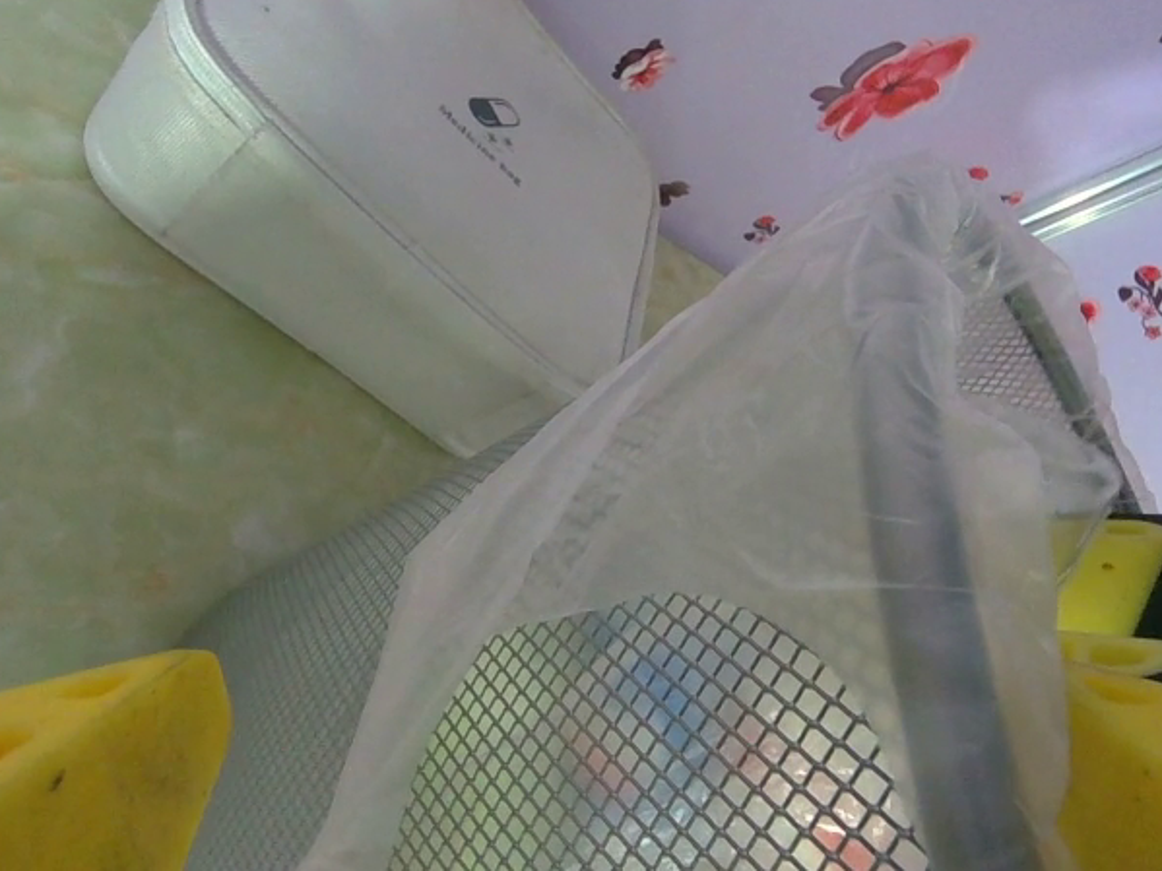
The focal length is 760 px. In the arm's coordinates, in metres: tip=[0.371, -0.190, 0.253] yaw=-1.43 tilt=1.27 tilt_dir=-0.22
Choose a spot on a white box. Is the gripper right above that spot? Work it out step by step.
White box: pixel (344, 123)
Spot straight below the gripper: (600, 643)
Gap right in the image ≈ 0.000 m
Gap up in the image ≈ 0.231 m
Image right, in the arm's axes = (cos(yaw), sin(yaw)) = (cos(-1.43), sin(-1.43)) = (0.140, -0.990)
Image up, in the arm's axes = (-sin(yaw), cos(yaw)) = (0.990, 0.140)
Move = gap right * image right + gap up * image up = 0.000 * (0.140, -0.990) + 0.231 * (0.990, 0.140) = (0.229, 0.032) m
Target = tip + move = (0.371, -0.190) + (0.229, 0.032) = (0.600, -0.158) m
Length of the move = sqrt(0.229^2 + 0.032^2) = 0.231 m
Lined up (within 0.02 m)? 0.231 >= 0.02, so no
